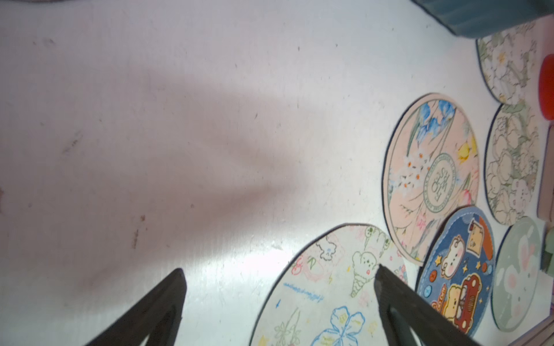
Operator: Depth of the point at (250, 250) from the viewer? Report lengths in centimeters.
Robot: 13.4 cm
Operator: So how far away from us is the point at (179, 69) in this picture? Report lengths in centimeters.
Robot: 11.2 cm
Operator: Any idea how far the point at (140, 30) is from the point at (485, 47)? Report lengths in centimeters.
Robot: 37.1 cm
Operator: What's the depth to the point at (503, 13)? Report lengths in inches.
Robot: 6.6 in
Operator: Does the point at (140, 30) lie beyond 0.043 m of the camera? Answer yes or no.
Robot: yes
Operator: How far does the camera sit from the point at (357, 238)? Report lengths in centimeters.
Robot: 17.3 cm
